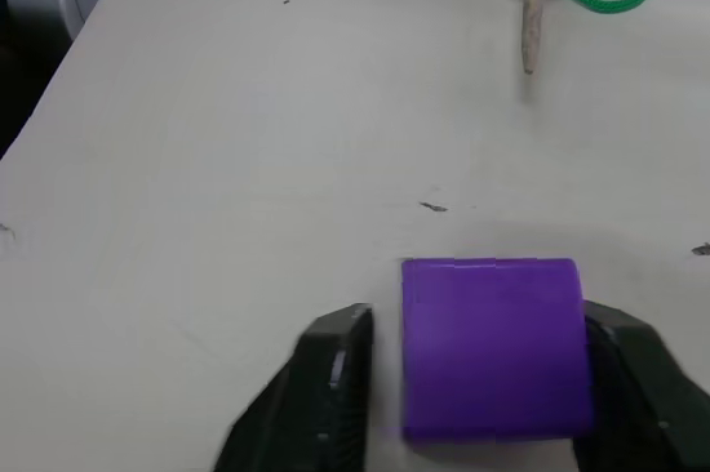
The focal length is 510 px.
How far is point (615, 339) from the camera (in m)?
0.075
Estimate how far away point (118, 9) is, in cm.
13.7
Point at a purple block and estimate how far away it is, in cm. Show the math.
Pixel: (492, 348)
Opposite edges: (403, 351), (588, 351)
Size in pixels = 588 - 403 = 185 px
Physical size ≈ 2.9 cm
Distance from the camera = focal length × physical size / size in pixels = 510 × 2.9 / 185 = 8.0 cm
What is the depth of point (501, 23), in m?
0.130
